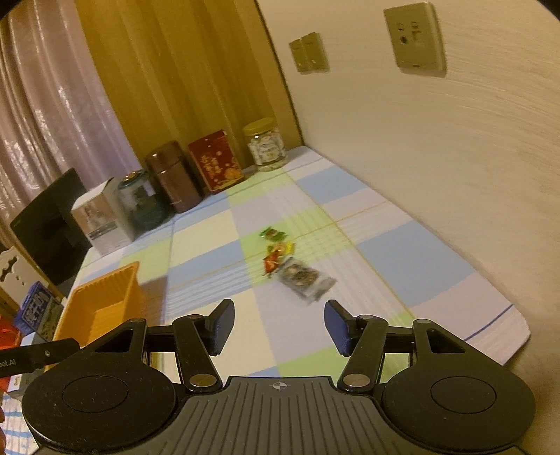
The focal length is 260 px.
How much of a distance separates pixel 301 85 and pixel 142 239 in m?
0.619

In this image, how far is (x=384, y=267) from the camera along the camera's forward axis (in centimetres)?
35.6

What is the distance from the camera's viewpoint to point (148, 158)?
636mm

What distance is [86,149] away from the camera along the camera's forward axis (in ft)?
4.142

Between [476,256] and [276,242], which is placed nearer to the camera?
[476,256]

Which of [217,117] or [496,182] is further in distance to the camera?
[217,117]

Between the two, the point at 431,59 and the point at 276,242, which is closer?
the point at 431,59

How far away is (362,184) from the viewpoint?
53.9 cm

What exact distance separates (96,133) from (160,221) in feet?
3.734

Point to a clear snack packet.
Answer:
(305, 278)

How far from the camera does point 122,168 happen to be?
1.439m

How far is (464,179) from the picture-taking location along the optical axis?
0.850 feet

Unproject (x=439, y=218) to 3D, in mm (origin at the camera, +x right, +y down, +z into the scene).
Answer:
(244, -37, 343)

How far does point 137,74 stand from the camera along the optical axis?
0.555m

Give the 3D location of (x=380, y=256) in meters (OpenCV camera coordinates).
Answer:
(0.154, 0.021, 0.377)

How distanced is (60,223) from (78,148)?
2.793 ft

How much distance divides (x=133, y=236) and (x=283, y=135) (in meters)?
0.566

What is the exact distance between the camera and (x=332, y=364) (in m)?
0.275
